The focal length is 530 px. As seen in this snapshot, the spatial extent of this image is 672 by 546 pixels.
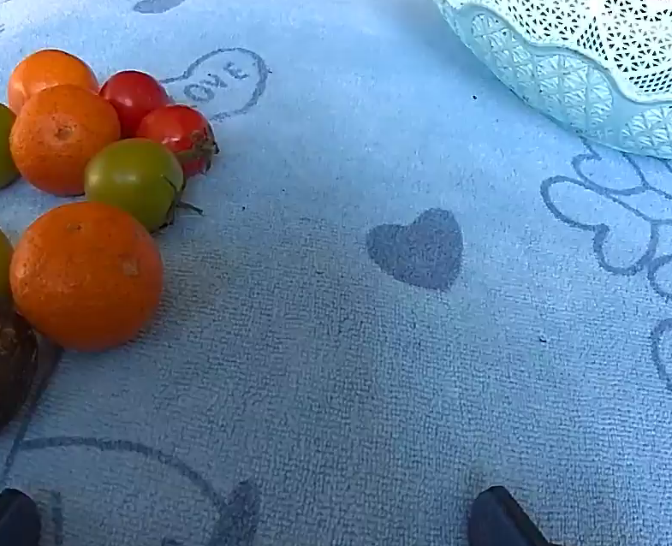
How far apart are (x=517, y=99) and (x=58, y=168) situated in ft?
0.694

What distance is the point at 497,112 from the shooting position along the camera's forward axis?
0.771 ft

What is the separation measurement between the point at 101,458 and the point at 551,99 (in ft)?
0.683

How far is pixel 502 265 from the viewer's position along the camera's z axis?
0.164 meters

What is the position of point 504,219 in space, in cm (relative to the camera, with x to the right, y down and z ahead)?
(6.0, -2.0, 18.0)

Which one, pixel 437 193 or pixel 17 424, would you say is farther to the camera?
pixel 437 193

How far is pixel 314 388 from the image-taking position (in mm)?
127

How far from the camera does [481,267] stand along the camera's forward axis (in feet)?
0.534

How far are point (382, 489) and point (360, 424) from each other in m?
0.017

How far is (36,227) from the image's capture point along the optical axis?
115 mm

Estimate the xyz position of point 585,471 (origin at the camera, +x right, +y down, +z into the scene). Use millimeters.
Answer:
(66, 48, 118)

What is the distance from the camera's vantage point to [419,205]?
0.588 ft

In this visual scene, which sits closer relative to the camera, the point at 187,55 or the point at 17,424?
the point at 17,424

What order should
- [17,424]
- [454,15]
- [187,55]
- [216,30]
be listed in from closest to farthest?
[17,424], [454,15], [187,55], [216,30]

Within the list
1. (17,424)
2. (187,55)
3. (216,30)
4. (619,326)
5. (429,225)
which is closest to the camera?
(17,424)

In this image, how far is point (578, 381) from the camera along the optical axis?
137 mm

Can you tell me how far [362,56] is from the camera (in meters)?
0.261

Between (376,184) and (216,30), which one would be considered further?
(216,30)

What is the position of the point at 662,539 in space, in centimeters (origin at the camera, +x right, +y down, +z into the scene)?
(8.8, 6.3, 10.4)

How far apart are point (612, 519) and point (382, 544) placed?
61 mm

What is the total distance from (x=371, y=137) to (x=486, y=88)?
0.291ft

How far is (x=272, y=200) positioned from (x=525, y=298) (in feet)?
0.284

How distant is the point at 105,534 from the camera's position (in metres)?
0.096
